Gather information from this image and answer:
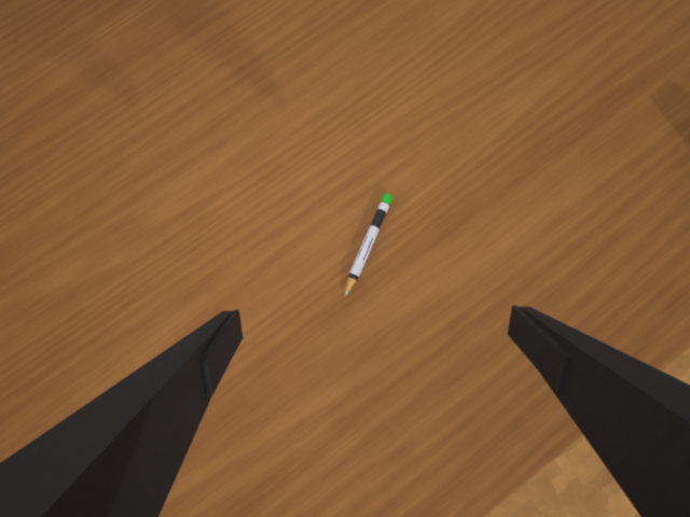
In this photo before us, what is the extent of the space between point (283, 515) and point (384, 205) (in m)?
0.226

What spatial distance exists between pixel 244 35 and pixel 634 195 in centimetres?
35.9

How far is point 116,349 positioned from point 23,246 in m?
0.131

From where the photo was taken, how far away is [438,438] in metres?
0.224

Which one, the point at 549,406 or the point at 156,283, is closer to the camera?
the point at 549,406

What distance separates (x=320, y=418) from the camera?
234 mm

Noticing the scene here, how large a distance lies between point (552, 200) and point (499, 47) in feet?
0.475

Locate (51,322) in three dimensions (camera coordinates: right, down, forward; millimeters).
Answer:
(-235, 51, 267)

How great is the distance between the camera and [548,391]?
22.5 cm

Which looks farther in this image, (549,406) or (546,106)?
(546,106)

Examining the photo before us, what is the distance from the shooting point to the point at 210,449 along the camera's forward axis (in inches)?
9.26

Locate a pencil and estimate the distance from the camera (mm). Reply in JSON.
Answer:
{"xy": [368, 241], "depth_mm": 252}

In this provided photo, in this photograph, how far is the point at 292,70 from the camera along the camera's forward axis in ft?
0.993

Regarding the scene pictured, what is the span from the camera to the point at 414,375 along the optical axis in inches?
9.24

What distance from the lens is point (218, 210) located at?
0.277 m

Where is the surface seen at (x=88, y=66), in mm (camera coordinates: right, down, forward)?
(-248, -187, 324)

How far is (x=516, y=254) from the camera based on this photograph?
0.248 metres

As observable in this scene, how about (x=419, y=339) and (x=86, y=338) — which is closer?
(x=419, y=339)
